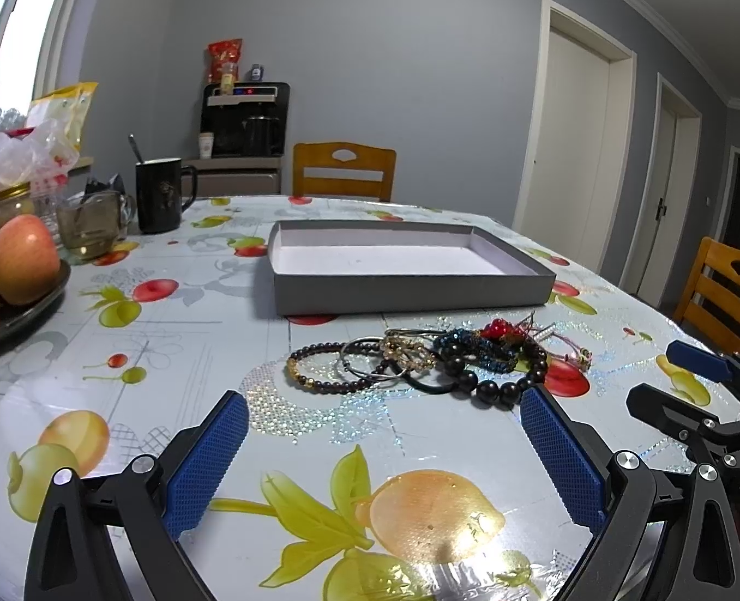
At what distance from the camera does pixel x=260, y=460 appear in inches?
5.7 in
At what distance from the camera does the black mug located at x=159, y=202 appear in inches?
17.0 in
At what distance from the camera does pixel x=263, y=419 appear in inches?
6.7 in
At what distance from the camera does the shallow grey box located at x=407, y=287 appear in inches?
11.2 in
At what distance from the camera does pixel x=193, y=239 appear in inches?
17.2 in
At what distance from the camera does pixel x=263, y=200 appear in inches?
27.7 in
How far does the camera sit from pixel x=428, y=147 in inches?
59.5 in
